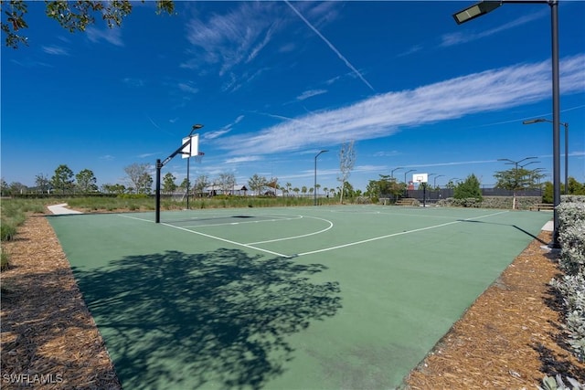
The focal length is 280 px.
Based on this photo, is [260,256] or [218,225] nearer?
[260,256]

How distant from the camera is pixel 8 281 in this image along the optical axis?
4.29 m

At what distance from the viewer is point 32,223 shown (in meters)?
12.0

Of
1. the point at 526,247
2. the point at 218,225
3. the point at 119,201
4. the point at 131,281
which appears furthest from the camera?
the point at 119,201

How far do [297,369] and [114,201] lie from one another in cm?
2634

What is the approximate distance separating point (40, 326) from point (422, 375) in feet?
12.3

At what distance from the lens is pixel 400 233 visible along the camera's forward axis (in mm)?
9977

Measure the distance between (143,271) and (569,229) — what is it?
7.39m

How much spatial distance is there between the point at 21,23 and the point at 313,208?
24.4 metres

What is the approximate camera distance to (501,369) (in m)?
2.32

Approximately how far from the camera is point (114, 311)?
11.0 feet

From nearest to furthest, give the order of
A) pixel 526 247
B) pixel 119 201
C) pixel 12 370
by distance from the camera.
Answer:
pixel 12 370 → pixel 526 247 → pixel 119 201

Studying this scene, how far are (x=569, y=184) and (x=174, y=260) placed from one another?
39812 millimetres

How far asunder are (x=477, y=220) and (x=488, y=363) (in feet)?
49.9

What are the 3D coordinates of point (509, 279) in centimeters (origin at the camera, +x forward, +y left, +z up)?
(476, -368, -143)

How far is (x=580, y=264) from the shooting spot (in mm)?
3830

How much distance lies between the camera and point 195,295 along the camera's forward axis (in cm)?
389

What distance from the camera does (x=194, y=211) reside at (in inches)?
833

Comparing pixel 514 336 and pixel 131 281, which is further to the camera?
pixel 131 281

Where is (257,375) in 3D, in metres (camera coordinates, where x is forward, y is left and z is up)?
(2.21, 0.28, -1.43)

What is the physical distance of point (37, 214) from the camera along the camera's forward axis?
16.7 metres

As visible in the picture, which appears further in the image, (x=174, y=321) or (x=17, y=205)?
(x=17, y=205)

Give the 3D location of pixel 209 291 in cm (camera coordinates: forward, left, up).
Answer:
(404, 119, -139)
